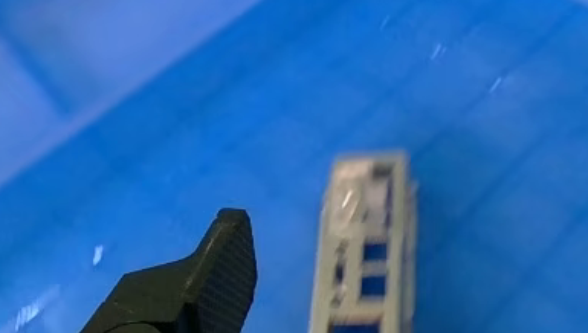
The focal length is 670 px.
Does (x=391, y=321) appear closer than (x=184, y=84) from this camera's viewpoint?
Yes

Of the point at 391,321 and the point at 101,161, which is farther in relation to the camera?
the point at 101,161

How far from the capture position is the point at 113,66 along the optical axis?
32.8 centimetres

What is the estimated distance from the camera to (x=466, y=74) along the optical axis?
0.291 meters

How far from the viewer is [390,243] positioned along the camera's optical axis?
0.721 feet

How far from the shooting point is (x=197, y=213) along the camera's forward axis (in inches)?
11.16

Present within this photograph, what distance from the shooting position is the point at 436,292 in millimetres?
231

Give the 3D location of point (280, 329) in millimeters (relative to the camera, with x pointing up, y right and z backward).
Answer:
(-58, -4, -241)

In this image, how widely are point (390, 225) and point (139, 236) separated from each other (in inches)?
4.39

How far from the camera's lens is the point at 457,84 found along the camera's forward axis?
0.288m

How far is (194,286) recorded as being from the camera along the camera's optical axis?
12.8cm

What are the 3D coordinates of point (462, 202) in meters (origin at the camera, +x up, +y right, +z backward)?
(-0.014, 0.065, -0.250)

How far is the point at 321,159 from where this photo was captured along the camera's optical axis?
0.928ft

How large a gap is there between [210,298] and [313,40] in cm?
22.0

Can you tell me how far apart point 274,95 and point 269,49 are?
0.032 m

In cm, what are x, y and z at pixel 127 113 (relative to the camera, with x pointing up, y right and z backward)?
(2.4, -7.5, -33.0)

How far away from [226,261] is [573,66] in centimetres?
20.1

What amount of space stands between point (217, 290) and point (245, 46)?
221 mm

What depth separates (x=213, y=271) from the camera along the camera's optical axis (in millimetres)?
135

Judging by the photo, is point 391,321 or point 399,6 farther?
point 399,6
